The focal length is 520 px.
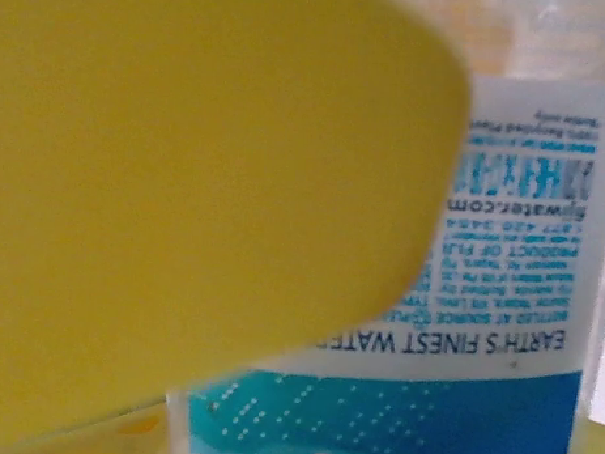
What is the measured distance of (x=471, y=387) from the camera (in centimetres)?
5.8

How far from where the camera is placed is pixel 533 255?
0.192 ft

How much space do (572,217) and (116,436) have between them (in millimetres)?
71

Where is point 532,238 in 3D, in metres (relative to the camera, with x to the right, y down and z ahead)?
(0.027, 0.001, 0.059)

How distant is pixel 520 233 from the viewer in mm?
59

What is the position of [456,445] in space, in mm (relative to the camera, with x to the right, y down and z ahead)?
(18, 26, 59)

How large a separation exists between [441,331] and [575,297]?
1.7 cm

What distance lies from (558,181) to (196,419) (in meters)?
0.05

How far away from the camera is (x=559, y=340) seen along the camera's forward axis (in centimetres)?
5.9

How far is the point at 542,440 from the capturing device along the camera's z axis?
60mm

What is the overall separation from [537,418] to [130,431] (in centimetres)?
5.9

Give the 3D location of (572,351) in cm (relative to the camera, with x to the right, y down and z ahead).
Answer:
(3.3, 1.5, 6.0)

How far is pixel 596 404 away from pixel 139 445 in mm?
320

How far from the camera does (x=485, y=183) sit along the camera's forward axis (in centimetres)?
6.0

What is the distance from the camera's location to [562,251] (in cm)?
5.9

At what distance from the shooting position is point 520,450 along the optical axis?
0.06 metres

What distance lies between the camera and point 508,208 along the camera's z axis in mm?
59
